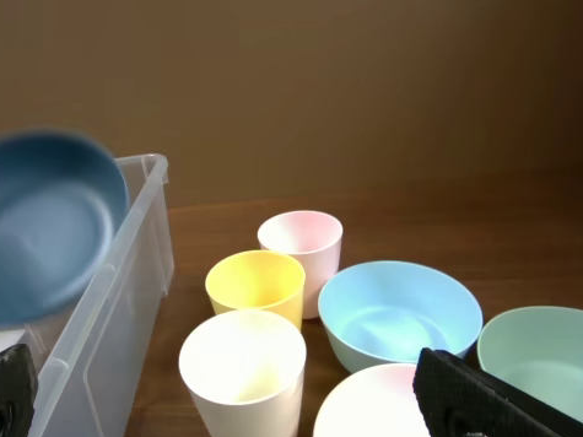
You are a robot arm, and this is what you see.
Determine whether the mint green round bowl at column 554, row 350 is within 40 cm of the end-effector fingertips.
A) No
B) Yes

B)

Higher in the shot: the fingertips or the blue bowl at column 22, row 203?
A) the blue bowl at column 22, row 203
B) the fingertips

A)

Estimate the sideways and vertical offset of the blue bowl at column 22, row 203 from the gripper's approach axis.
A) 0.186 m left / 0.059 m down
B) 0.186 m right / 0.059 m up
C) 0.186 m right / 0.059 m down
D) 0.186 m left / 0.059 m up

A)

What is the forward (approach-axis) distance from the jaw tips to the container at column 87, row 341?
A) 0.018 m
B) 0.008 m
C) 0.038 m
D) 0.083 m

D)

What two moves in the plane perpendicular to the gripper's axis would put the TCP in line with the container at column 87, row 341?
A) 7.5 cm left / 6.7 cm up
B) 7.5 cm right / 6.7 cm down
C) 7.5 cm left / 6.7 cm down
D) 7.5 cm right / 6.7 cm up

C)

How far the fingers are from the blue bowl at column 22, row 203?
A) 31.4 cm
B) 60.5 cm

A)

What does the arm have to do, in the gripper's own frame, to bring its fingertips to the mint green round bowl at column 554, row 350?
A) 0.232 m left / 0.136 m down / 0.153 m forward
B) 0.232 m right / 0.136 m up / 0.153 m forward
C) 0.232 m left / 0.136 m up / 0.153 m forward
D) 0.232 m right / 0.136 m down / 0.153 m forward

D)

